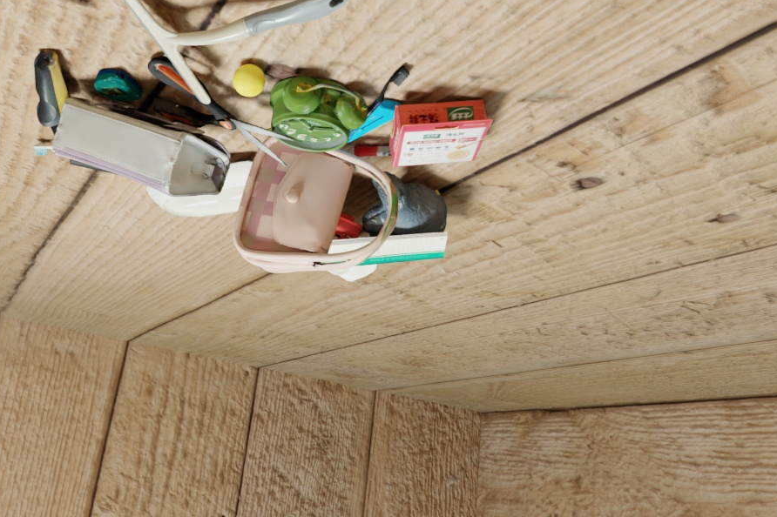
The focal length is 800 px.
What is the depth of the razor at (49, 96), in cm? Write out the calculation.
Opposite edges: (48, 49), (54, 134)
Real size across the view ≈ 11.6 cm
Apparent size = √((54 − 48)² + (134 − 49)²) = 85 px
Distance from the camera = focal length × real size / apparent size = 800 × 11.6 / 85 = 109.2 cm
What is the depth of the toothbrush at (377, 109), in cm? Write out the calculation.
Opposite edges: (407, 65), (349, 142)
Real size across the view ≈ 12.4 cm
Apparent size = √((407 − 349)² + (142 − 65)²) = 96 px
Distance from the camera = focal length × real size / apparent size = 800 × 12.4 / 96 = 103.3 cm
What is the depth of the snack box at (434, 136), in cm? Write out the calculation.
Opposite edges: (390, 134), (489, 127)
Real size across the view ≈ 12.7 cm
Apparent size = √((489 − 390)² + (134 − 127)²) = 99 px
Distance from the camera = focal length × real size / apparent size = 800 × 12.7 / 99 = 102.6 cm
